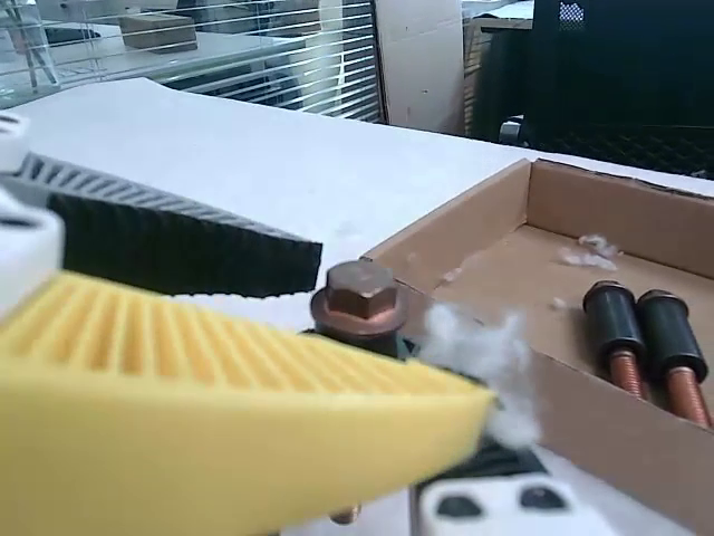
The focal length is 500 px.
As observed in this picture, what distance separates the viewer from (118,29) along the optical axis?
0.956 m

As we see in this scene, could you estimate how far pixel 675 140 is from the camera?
63.8cm

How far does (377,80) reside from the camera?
1089mm

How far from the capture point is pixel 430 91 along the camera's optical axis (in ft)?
4.040

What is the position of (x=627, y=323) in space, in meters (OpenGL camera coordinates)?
(0.103, -0.022, -0.200)

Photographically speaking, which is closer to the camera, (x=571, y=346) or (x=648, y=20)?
(x=571, y=346)

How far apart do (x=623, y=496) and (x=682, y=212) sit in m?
0.156

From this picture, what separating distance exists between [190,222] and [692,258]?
0.256m

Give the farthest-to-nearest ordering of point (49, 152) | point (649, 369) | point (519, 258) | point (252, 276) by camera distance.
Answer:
point (49, 152)
point (519, 258)
point (649, 369)
point (252, 276)

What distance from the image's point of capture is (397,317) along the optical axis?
0.116 meters

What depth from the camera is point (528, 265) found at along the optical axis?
26.8 cm

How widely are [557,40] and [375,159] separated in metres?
0.396

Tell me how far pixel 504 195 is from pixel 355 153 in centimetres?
19.5

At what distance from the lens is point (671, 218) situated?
25.5cm

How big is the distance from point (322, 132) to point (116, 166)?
0.619ft

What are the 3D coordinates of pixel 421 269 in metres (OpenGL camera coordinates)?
(0.025, -0.001, -0.231)

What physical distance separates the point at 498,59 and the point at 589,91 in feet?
3.258

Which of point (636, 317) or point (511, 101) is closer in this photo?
point (636, 317)

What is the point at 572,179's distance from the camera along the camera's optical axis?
0.920 ft

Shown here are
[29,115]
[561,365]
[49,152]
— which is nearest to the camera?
[561,365]

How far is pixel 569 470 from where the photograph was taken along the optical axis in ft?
0.545

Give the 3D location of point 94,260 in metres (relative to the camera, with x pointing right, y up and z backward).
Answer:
(-0.047, 0.001, -0.087)

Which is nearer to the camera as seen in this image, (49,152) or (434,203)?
(434,203)
